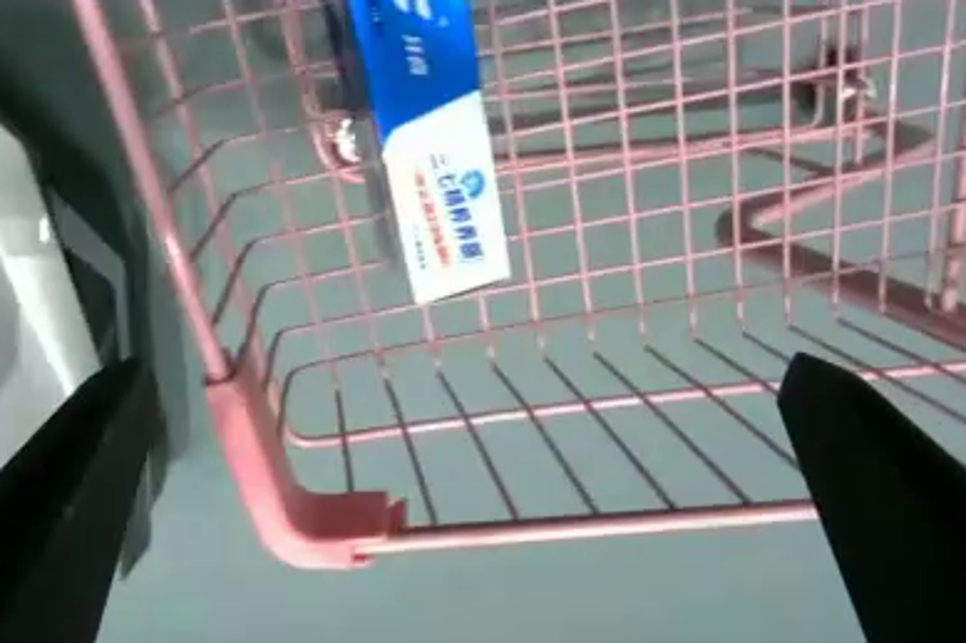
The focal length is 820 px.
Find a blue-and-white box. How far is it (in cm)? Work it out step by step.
Position in the image: (423, 115)
Opposite edges: (375, 136), (485, 114)
Span in pixels = √((485 - 375)² + (136 - 114)²) = 112 px
Actual span ≈ 3.9 cm
Depth = focal length · actual span / span in pixels = 820 · 3.9 / 112 = 28.6 cm
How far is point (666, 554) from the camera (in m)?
1.19
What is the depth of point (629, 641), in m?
1.28
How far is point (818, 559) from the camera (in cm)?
122.5
